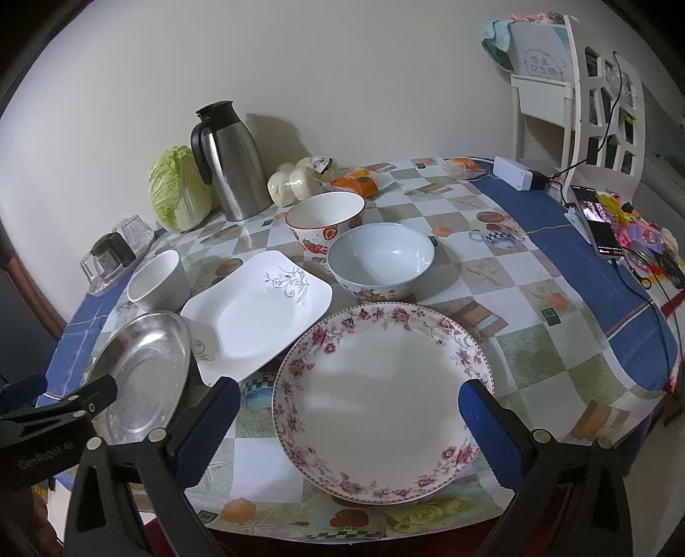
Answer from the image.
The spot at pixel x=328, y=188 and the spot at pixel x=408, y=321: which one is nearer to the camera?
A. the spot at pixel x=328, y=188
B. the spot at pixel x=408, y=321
B. the spot at pixel x=408, y=321
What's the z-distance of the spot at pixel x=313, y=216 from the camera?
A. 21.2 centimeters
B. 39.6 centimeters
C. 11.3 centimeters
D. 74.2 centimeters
B. 39.6 centimeters
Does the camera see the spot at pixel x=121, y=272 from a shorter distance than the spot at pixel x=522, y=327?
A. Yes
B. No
B. No
